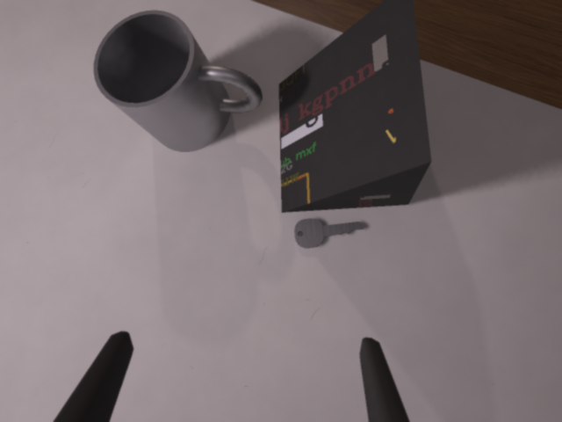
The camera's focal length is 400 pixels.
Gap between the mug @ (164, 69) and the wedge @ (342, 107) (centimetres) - 2.5 centimetres
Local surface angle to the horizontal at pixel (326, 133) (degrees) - 45°
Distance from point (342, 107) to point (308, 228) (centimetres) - 8.7 centimetres
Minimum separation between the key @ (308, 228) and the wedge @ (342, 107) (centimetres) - 0.6 centimetres
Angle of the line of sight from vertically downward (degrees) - 17°
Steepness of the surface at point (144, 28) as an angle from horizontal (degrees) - 90°
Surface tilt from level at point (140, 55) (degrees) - 90°
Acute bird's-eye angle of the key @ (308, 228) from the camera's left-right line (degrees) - 5°
